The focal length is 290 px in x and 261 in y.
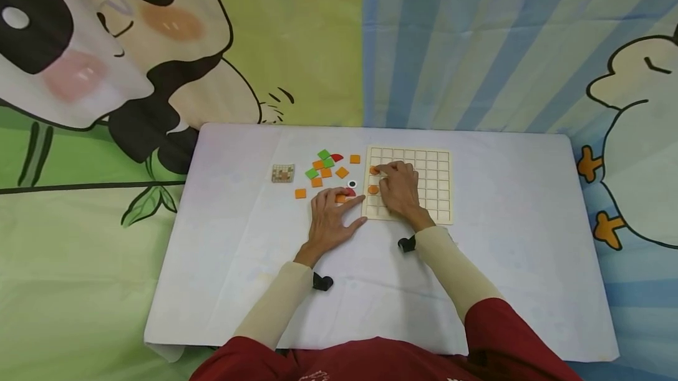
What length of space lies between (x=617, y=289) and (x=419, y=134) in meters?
0.61

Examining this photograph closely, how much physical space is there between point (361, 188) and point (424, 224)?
0.692 ft

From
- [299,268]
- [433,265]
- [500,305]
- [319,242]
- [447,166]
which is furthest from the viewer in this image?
[447,166]

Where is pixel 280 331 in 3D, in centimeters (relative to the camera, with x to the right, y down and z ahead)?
(-9.6, 25.9, 48.6)

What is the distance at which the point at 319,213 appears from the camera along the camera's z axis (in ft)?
2.18

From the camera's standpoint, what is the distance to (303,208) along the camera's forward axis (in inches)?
28.53

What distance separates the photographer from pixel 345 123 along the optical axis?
77.5cm

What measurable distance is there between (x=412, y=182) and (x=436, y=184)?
0.10m

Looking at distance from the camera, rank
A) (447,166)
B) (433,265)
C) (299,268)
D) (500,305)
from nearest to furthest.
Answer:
(500,305) < (433,265) < (299,268) < (447,166)

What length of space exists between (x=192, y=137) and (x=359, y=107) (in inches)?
17.31

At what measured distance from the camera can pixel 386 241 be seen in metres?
0.67

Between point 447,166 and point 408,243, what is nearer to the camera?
point 408,243

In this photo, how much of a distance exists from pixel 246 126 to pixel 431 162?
505 mm

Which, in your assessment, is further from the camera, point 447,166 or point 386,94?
point 447,166

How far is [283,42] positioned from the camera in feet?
1.78

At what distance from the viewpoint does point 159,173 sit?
2.325 feet

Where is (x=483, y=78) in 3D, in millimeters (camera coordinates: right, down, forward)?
(297, -257, 587)

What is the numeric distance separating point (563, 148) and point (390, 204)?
509 mm

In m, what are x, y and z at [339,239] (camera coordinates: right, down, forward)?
(0.001, 0.122, 0.651)

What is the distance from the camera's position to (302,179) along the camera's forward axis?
2.453 ft

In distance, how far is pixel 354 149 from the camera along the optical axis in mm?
770

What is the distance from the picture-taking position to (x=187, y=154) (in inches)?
30.64
